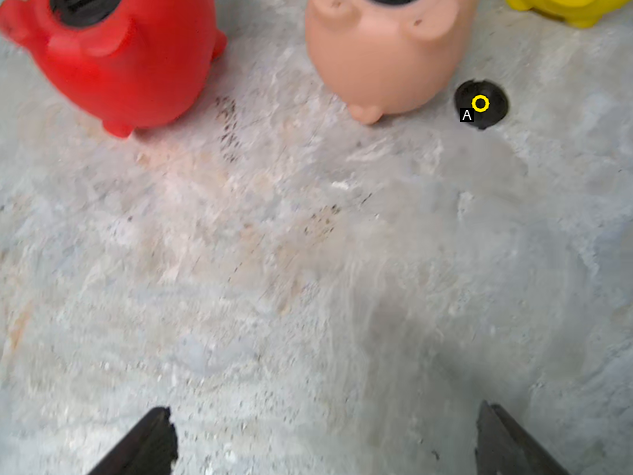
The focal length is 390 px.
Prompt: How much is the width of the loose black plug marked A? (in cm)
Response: Probably around 3.8 centimetres.

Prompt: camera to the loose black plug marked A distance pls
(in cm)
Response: I'd estimate 28.1 centimetres.

